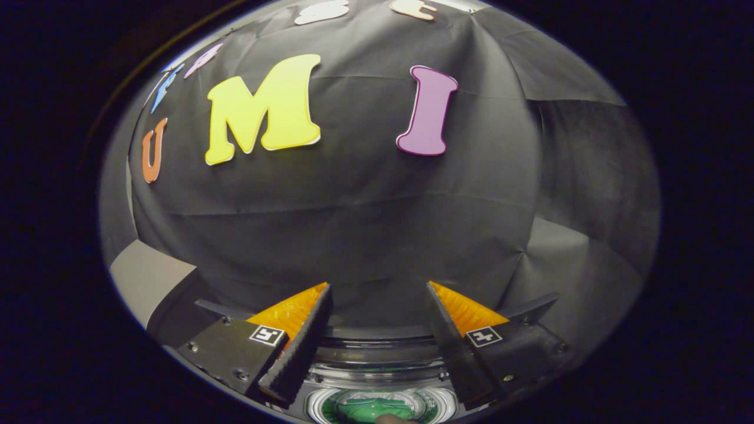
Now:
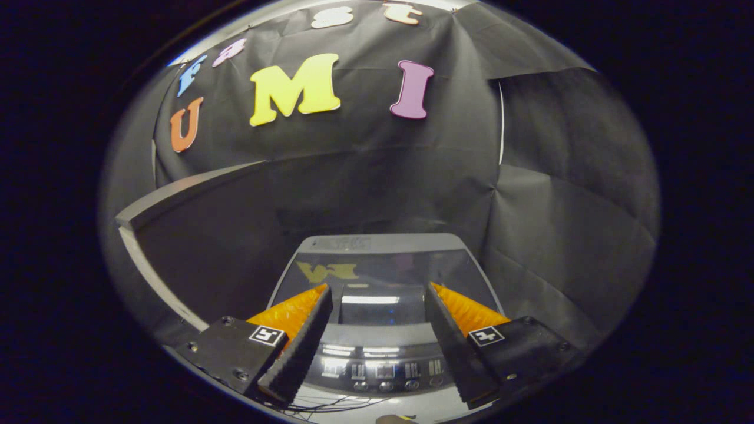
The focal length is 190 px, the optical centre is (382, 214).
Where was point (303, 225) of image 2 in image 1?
[286, 285]
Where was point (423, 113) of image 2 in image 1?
[441, 147]
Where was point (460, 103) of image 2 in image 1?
[491, 134]
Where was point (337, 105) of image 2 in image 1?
[315, 136]
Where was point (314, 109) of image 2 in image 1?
[283, 143]
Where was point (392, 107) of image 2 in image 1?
[400, 138]
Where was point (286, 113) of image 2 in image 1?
[246, 148]
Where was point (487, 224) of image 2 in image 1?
[507, 288]
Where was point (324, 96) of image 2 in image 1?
[297, 123]
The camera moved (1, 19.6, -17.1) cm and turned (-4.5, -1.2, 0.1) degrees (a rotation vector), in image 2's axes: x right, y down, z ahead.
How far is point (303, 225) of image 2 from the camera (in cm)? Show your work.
Same point in image 1: (286, 285)
Lens distortion: too large to triangulate
Estimated depth ~ 77.4 cm
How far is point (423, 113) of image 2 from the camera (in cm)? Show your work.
Same point in image 1: (441, 147)
Lens distortion: too large to triangulate
Estimated depth ~ 60.5 cm
